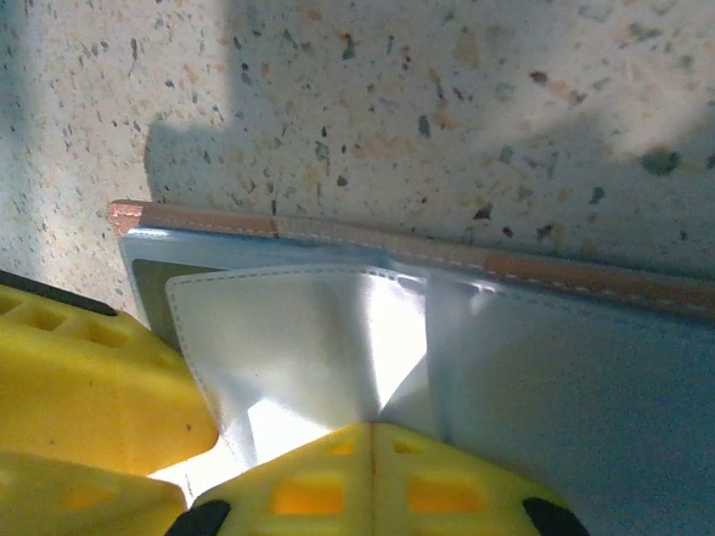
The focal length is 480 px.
> The pocket located at (330, 340) — depth? In cm, please. Roughly is fine.
approx. 9 centimetres
> How far into the scene is the surface at (13, 7), counting from the camera? In cm, please. Roughly is fine.
approx. 13 centimetres
> quick check: the surface at (495, 120) or the surface at (38, 300) closer to cam?
the surface at (495, 120)
> Could you tell me how far apart the surface at (290, 407) and the surface at (32, 426) really are? In cm, please. Roughly is fine.
approx. 5 centimetres
> Could you check if the surface at (454, 390) is closer to the camera than 20 centimetres? (yes/no)
yes
> Along the viewing direction, how far away is the surface at (32, 426)? In cm, please. Roughly is fine.
approx. 10 centimetres
> What's the camera's distance to the surface at (139, 340)? In cm, please. Roughly is fine.
approx. 11 centimetres
> How far do you reckon the pocket located at (330, 340) is from the surface at (495, 120)? In cm, please. Roughly is fine.
approx. 5 centimetres
